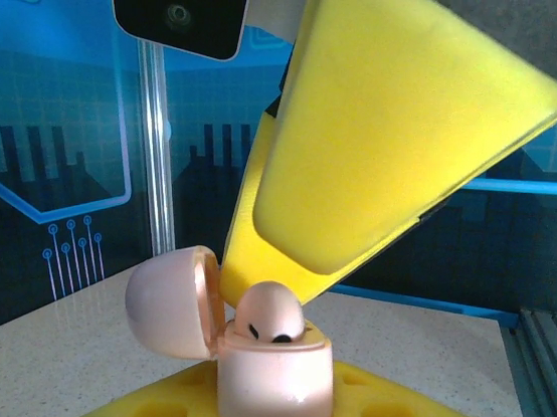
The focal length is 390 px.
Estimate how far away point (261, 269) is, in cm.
9.6
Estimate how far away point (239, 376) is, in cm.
6.0
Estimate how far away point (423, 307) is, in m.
0.659
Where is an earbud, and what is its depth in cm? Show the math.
Pixel: (269, 317)
Edges: (236, 311), (302, 311)
Span in the image = 302 - 236 = 66 px
Actual span: about 1.2 cm
Depth = focal length * actual span / span in the image = 390 * 1.2 / 66 = 7.1 cm
